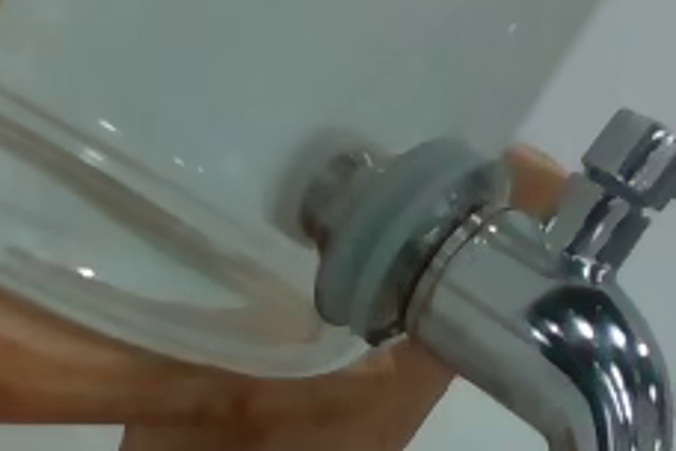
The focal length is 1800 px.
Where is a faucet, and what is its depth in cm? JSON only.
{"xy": [511, 295], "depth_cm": 24.3}
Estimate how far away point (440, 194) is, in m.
0.247
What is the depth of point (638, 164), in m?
0.239
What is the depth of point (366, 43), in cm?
24.7
